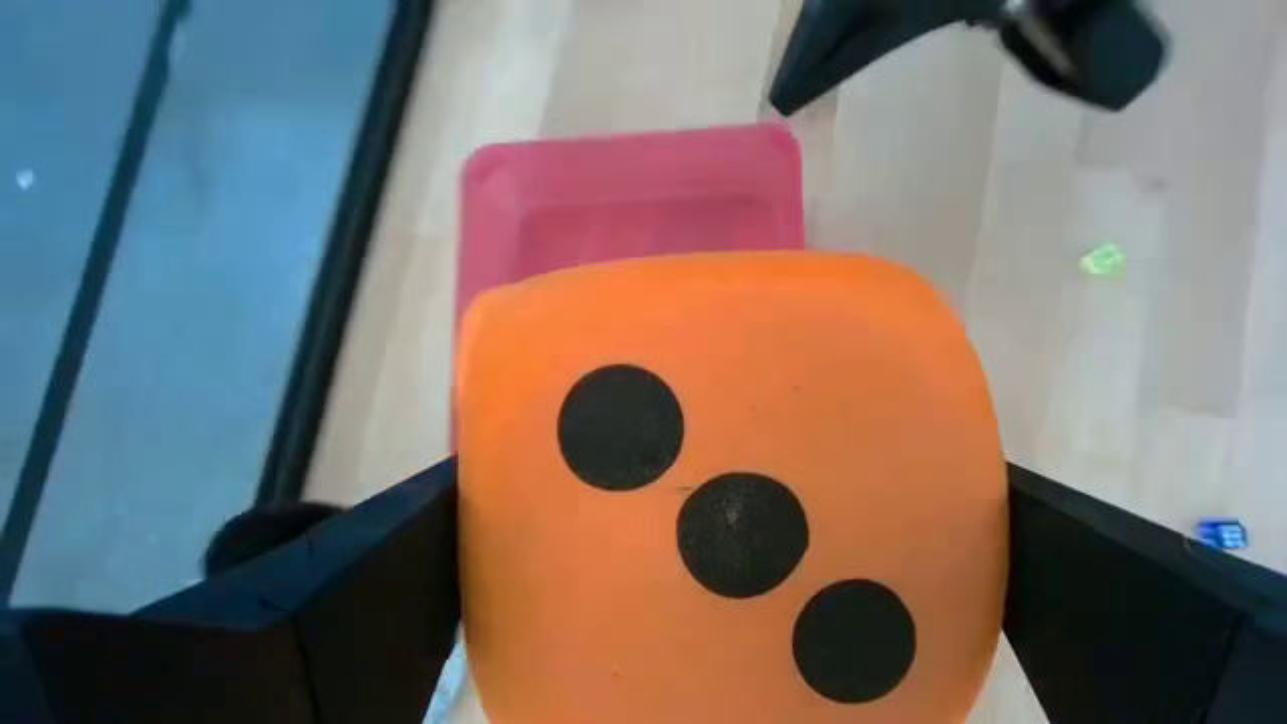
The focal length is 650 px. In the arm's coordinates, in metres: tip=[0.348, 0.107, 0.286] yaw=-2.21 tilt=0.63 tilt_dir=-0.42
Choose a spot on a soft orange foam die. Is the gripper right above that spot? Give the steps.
Soft orange foam die: pixel (728, 541)
Going straight down, the gripper lands at: (709, 481)
Offset right in the image ≈ 0.004 m
Offset up in the image ≈ -0.010 m
Image right, in the arm's axes = (cos(yaw), sin(yaw)) = (cos(-2.21), sin(-2.21)) = (-0.597, -0.803)
Image up, in the arm's axes = (-sin(yaw), cos(yaw)) = (0.803, -0.597)
Move = offset right × image right + offset up × image up = 0.004 × (-0.597, -0.803) + (-0.010) × (0.803, -0.597) = (-0.010, 0.003) m
New position = tip + move = (0.348, 0.107) + (-0.010, 0.003) = (0.338, 0.110) m
Length of the move = √((-0.010)² + 0.003²) = 0.010 m
Lined up (within 0.02 m)? 0.010 < 0.02, so yes
